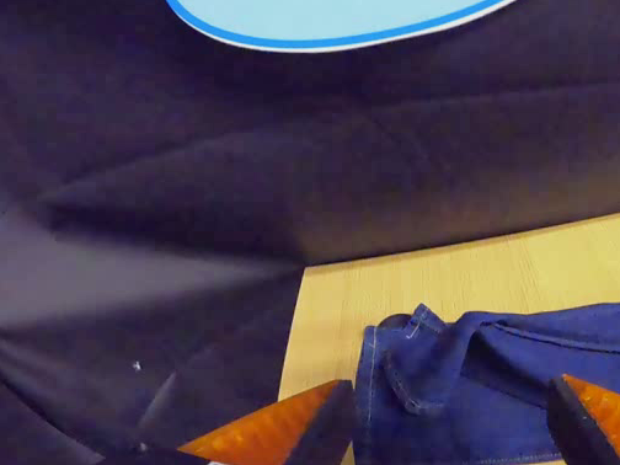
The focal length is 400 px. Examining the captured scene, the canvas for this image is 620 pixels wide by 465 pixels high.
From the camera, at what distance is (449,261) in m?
0.472

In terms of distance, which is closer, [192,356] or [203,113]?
[203,113]

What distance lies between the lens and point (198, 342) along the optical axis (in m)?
0.570

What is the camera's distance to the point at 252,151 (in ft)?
1.112

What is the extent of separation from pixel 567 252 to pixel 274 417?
427 mm

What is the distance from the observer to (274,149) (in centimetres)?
33.5

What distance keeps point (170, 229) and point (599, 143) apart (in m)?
0.476

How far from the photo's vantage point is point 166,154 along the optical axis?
1.143 ft

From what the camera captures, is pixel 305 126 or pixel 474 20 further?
pixel 305 126

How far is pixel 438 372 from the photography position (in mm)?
307

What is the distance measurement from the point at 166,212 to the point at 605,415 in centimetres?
42.9

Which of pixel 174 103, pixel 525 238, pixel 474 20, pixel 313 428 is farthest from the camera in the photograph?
pixel 525 238

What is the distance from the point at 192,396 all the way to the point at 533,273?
1.727ft

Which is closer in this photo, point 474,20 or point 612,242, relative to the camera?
point 474,20

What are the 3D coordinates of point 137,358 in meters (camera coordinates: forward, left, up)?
(0.538, 0.281, -0.212)

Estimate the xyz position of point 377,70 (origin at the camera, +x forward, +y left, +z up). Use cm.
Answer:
(25.5, -4.1, 12.9)

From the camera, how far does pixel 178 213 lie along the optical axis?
424mm

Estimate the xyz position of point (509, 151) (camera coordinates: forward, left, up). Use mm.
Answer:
(315, -178, 84)

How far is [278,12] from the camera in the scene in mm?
222

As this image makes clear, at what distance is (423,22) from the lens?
21.0 centimetres

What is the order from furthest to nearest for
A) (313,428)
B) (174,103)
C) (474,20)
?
(174,103) > (474,20) > (313,428)

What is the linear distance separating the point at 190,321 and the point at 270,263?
0.531 ft

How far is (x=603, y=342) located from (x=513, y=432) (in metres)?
0.129
